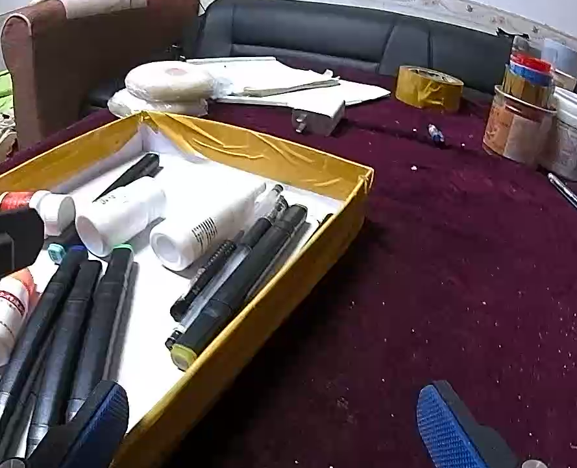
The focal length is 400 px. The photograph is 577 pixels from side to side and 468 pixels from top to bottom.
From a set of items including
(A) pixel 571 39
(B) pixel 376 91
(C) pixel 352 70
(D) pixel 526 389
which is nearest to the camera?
(D) pixel 526 389

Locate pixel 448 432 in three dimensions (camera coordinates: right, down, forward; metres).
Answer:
(0.042, 0.050, 0.088)

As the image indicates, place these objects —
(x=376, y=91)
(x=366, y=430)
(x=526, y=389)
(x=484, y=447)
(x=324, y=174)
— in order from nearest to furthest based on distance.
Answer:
(x=484, y=447) < (x=366, y=430) < (x=526, y=389) < (x=324, y=174) < (x=376, y=91)

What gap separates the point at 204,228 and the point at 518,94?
392mm

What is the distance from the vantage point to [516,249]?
11.15 inches

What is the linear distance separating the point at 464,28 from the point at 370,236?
1.501m

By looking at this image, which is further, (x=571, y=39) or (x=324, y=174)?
(x=571, y=39)

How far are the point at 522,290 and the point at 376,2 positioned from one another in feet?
5.392

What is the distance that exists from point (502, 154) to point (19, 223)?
0.484 metres

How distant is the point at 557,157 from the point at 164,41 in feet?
5.324

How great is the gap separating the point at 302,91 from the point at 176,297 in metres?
0.434

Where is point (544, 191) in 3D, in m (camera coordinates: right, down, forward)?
(0.285, -0.055, 0.379)

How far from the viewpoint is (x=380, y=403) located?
0.550 feet

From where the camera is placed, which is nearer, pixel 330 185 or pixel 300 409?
pixel 300 409

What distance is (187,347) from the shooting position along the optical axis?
0.552ft

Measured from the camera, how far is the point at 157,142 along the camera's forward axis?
1.154ft

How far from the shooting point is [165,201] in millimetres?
261

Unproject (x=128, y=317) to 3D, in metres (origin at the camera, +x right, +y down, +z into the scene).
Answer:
(-0.084, 0.043, 0.194)

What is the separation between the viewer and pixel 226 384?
0.512ft

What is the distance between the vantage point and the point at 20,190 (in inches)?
10.05

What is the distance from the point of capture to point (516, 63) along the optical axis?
38.5 centimetres

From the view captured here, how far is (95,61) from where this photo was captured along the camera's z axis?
1260mm
